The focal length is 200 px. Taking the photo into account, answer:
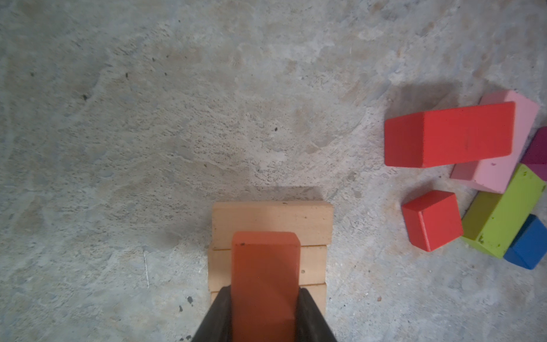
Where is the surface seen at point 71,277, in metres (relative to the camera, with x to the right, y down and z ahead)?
(-0.123, 0.060, 0.111)

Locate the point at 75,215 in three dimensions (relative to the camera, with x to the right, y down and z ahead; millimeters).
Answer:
(-116, 24, 109)

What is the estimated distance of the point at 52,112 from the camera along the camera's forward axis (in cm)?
10.3

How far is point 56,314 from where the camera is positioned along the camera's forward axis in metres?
0.110

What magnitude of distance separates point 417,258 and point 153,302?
0.635 ft

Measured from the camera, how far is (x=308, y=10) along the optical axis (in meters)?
0.126

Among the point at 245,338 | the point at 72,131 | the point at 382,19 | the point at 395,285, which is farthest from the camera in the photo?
the point at 395,285

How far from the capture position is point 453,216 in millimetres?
143

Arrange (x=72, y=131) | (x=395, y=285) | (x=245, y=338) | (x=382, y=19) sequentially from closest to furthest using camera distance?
(x=245, y=338), (x=72, y=131), (x=382, y=19), (x=395, y=285)

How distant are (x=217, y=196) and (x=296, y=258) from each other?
66 mm

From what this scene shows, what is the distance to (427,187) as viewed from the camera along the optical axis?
154 millimetres

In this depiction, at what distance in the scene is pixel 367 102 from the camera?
139mm

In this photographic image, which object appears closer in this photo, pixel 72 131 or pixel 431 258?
pixel 72 131

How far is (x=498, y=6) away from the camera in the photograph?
151 millimetres

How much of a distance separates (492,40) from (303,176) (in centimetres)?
15.9

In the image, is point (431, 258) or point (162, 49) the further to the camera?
point (431, 258)

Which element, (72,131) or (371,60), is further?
(371,60)

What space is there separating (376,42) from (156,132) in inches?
5.80

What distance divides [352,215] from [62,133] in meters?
0.183

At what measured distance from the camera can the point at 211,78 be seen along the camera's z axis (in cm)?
11.8

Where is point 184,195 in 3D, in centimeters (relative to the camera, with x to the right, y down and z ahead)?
(-5.5, 1.4, 12.0)

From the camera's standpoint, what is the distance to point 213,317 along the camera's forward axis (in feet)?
0.231

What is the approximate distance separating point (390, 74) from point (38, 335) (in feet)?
0.895
